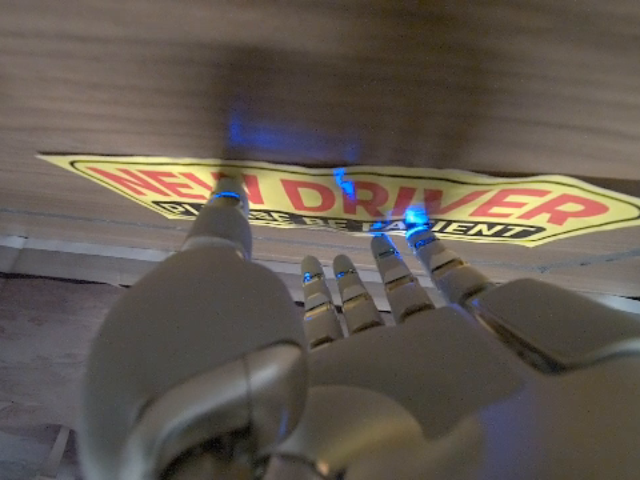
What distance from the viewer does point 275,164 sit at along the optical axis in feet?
0.412

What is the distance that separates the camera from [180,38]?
0.070 metres

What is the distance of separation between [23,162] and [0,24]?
112mm

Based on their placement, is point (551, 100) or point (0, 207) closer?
point (551, 100)

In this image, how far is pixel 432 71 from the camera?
7.3cm

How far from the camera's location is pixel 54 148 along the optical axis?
0.133 metres

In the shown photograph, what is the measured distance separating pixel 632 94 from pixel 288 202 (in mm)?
125

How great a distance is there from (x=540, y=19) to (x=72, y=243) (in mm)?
548

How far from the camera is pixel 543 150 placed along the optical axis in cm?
9.9

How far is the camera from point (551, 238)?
0.185m

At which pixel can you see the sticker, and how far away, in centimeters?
(532,203), 13.7 centimeters

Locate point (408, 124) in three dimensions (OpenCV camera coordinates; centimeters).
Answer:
(2.7, -3.2, 9.3)

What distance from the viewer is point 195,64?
0.254 ft

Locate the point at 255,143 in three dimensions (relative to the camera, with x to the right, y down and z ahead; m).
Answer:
(-0.024, -0.033, 0.111)

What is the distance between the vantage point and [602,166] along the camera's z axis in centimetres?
10.5

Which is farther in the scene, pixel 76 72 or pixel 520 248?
pixel 520 248

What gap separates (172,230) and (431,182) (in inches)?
9.42

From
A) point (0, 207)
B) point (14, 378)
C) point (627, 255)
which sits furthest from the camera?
point (14, 378)
